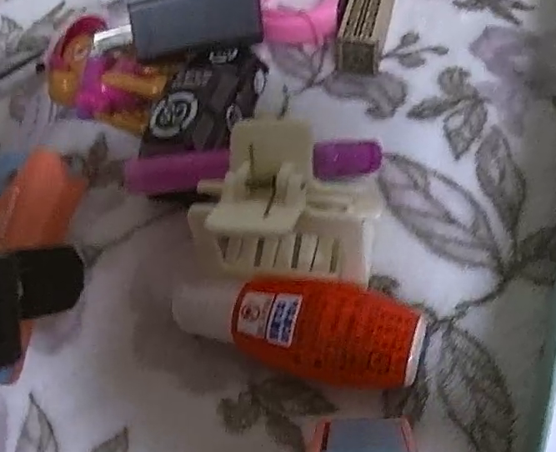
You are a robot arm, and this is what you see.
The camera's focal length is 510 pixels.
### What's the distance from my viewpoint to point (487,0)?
Estimated at 21.1 cm.

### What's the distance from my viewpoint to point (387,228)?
Estimated at 16.5 cm.

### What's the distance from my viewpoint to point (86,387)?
Estimated at 16.6 cm.

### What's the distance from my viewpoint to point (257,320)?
Estimated at 14.1 cm.

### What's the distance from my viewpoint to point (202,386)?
Estimated at 15.5 cm.

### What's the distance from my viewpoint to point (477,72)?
Estimated at 19.0 cm.

